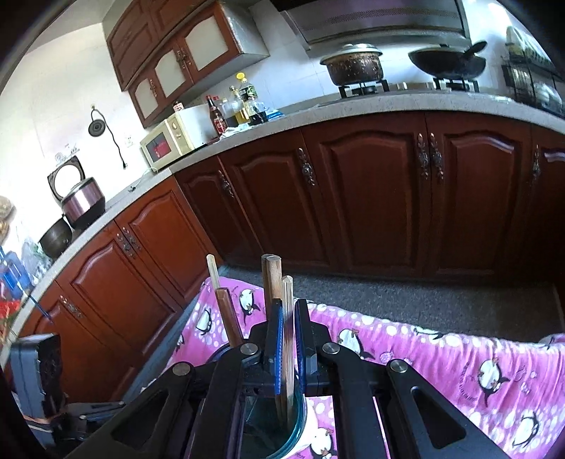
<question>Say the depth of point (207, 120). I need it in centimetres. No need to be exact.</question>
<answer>118 centimetres or so.</answer>
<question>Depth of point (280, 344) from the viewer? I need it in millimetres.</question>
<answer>About 85 millimetres from the camera.</answer>
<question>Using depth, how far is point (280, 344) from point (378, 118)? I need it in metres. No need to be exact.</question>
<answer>Straight line: 0.65 metres.</answer>
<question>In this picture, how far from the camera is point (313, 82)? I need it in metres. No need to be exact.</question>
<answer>Close to 0.92 metres.</answer>
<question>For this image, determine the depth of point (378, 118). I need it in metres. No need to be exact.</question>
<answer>Its depth is about 0.50 metres.</answer>
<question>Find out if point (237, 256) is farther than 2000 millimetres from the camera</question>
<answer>no</answer>
